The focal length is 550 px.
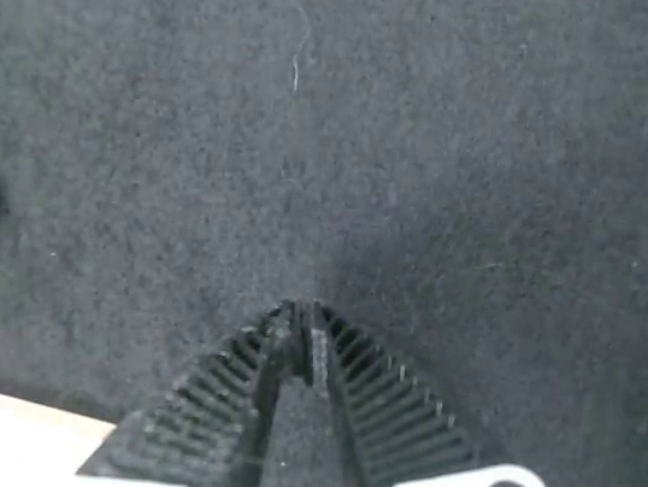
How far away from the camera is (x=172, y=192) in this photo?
0.441 feet

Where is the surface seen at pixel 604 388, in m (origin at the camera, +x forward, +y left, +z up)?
(0.136, -0.070, -0.036)

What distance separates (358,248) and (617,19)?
0.079 meters

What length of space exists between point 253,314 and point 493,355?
6.1 centimetres

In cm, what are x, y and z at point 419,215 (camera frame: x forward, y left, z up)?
(13.2, -2.3, 0.7)

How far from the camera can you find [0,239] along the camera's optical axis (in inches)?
5.45

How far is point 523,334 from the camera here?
0.443 feet

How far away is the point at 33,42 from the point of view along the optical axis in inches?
5.16

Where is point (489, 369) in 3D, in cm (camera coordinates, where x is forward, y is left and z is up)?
(13.7, -4.2, -3.2)

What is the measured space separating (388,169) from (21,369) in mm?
107

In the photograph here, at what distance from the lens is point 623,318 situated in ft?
0.437

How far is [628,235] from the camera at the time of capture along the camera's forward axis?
13.0 centimetres

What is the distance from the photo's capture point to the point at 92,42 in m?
0.130

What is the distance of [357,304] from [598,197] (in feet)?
0.207

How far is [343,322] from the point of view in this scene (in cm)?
12.1

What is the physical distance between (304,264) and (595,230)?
0.071 metres

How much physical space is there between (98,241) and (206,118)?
1.61 inches

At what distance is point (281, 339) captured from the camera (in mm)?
114
